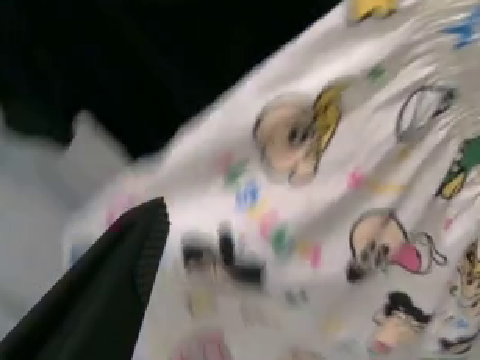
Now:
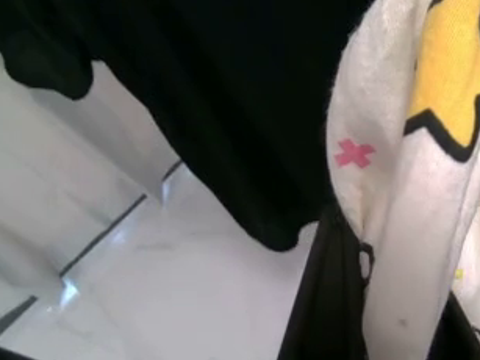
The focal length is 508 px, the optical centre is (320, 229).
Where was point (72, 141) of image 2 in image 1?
[58, 203]
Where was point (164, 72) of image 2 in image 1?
[135, 117]
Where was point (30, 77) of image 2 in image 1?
[22, 130]
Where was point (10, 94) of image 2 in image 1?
out of view
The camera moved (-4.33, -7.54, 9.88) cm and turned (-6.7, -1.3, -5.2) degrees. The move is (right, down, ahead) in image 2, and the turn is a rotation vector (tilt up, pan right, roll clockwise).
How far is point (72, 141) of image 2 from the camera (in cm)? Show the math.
Match in image 1: (58, 203)
Lens distortion: small
Without the rotation = (58, 203) rotated by (6.7, 1.3, 5.2) degrees = (75, 120)
Parallax in y = 120 - 141 = -21 px
Pixels from centre = 120 - 229 = -109 px
Depth = (focal length · move down - pixels from centre · move ahead) / parallax = (508 · (-7.54) - (-109) · 9.88) / (-21) = (-3830.32 - (-1076.92)) / (-21) = -2753.4 / (-21) = 131.1 cm
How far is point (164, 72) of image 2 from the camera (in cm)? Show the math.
Match in image 1: (135, 117)
Lens distortion: small
Without the rotation = (135, 117) rotated by (6.7, 1.3, 5.2) degrees = (156, 37)
Parallax in y = 37 - 72 = -35 px
Pixels from centre = 37 - 229 = -192 px
Depth = (focal length · move down - pixels from centre · move ahead) / parallax = (508 · (-7.54) - (-192) · 9.88) / (-35) = (-3830.32 - (-1896.96)) / (-35) = -1933.36 / (-35) = 55.2 cm
